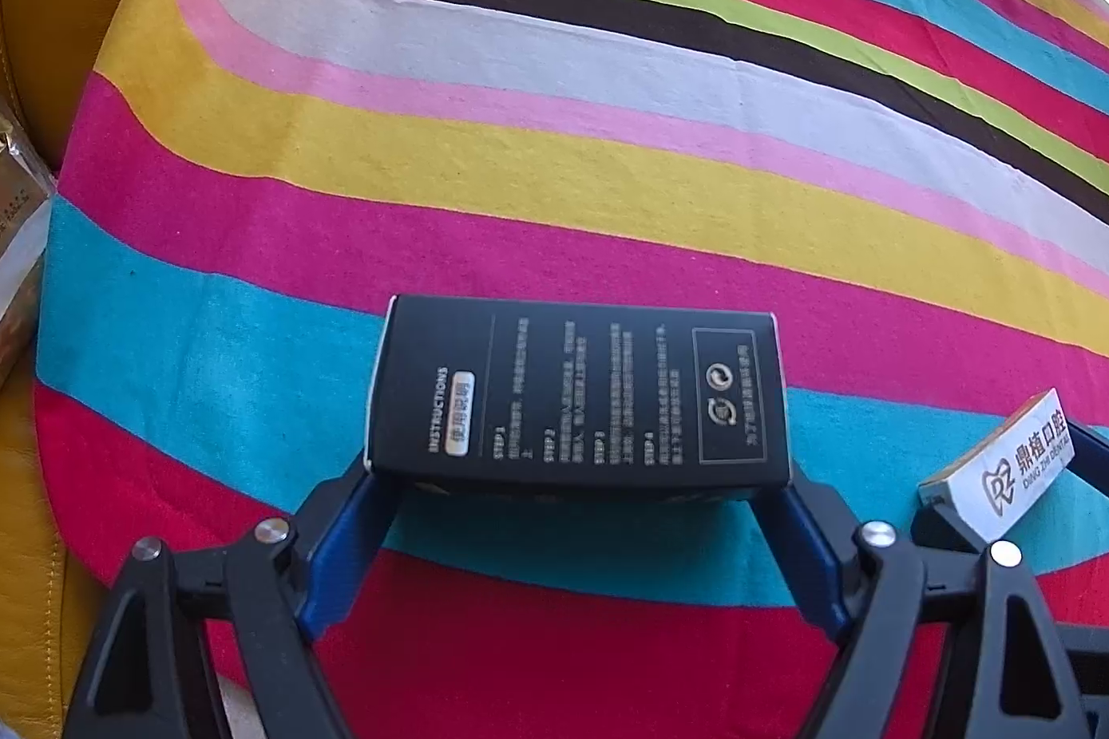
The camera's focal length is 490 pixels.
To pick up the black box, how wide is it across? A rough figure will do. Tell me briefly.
Edge to edge, the black box spans 37 mm.
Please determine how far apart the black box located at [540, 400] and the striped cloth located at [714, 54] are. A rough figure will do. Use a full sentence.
Between the black box located at [540, 400] and the striped cloth located at [714, 54], the distance is 206 mm.
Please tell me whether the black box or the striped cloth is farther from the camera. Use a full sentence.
Of the black box and the striped cloth, the one farther from the camera is the striped cloth.
